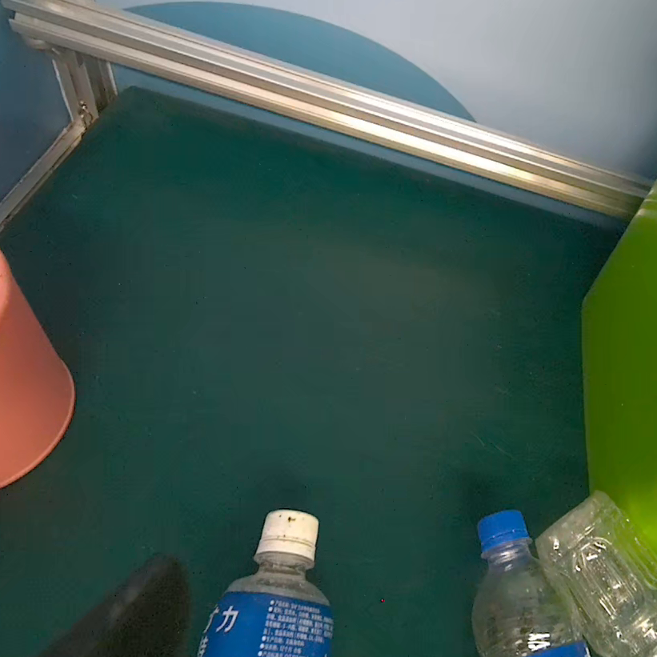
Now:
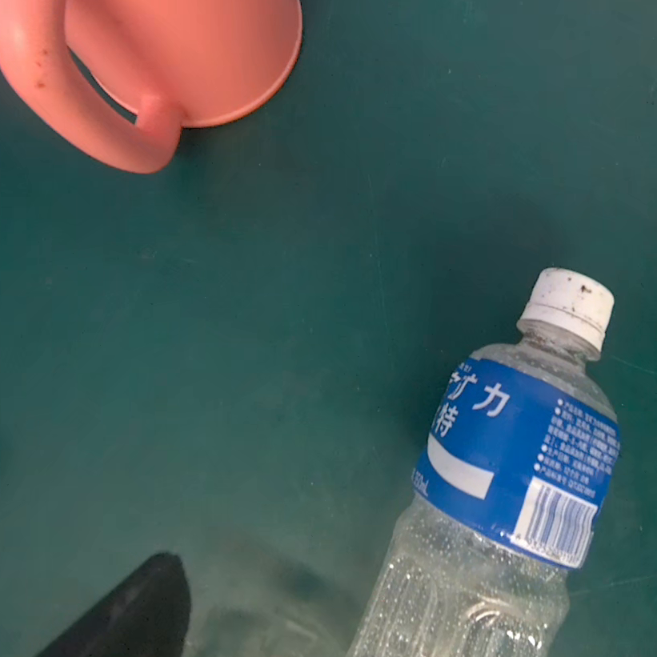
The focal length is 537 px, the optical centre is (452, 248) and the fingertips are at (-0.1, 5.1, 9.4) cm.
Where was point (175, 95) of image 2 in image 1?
out of view
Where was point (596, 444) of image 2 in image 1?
[303, 622]
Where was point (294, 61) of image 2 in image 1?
[69, 420]
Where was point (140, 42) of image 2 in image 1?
out of view
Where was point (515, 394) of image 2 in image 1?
[242, 609]
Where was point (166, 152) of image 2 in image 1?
out of view
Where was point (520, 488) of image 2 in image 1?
out of view
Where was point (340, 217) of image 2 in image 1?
[115, 525]
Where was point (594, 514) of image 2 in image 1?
out of view
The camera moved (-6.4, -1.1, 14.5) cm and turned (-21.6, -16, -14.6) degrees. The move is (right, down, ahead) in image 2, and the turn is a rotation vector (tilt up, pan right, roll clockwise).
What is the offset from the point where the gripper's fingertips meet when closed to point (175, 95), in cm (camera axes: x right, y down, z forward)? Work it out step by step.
Match in image 1: out of view, so can't triangulate
Estimated depth: about 20.7 cm
Right of the camera: about -10.7 cm
Down from the camera: about -5.5 cm
From the fingertips = (right, down, depth) - fingertips = (-10.7, -5.5, 20.7) - (-0.1, 5.1, 9.4) = (-10.6, -10.6, 11.3) cm
Would the fingertips close on that exact spot? no
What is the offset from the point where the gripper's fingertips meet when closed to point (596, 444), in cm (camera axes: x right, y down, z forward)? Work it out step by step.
Match in image 1: (303, 622)
Lens distortion: small
With the camera's turn undone = (303, 622) rotated by (21.6, 16, 14.6) degrees = (418, 344)
Parallax in x = 418 - 596 = -178 px
Pixels from centre = 418 - 452 = -34 px
Depth = (focal length * move right - pixels from centre * move ahead) / parallax = (537 * (-6.4) - (-34) * 14.5) / (-178) = (-3436.8 - (-493)) / (-178) = -2943.8 / (-178) = 16.5 cm
Right of the camera: about 4.5 cm
Down from the camera: about 5.6 cm
From the fingertips = (right, down, depth) - fingertips = (4.5, 5.6, 16.5) - (-0.1, 5.1, 9.4) = (4.6, 0.5, 7.1) cm
Would the fingertips close on that exact spot? no
